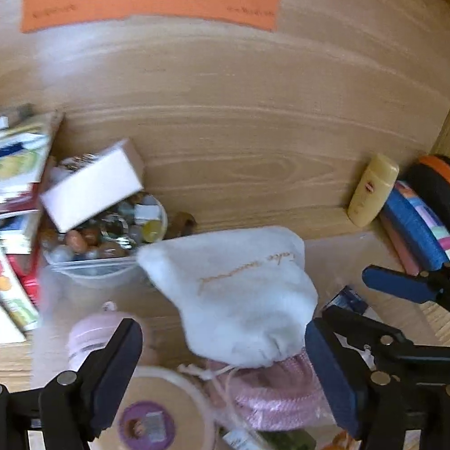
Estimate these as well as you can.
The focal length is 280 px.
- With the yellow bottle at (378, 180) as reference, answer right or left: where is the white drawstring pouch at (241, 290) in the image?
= left
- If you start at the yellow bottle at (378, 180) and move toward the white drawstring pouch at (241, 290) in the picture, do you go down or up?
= down
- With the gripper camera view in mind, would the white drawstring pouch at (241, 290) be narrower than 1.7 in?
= No.
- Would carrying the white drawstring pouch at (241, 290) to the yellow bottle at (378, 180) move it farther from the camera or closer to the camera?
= farther
